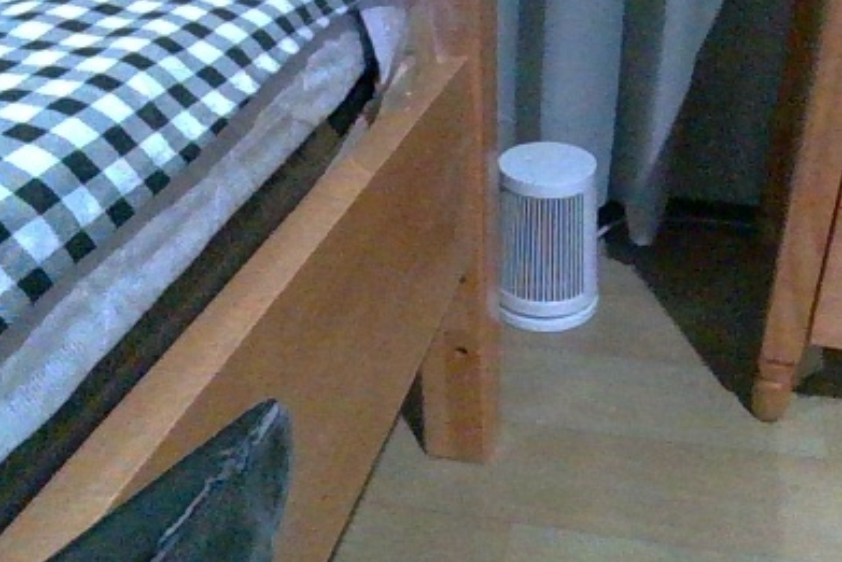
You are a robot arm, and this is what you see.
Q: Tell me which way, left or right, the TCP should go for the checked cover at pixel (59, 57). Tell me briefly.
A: For the checked cover at pixel (59, 57), it's left.
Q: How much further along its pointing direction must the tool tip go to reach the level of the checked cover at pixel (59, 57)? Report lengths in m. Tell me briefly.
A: 0.210 m from the fingertips.
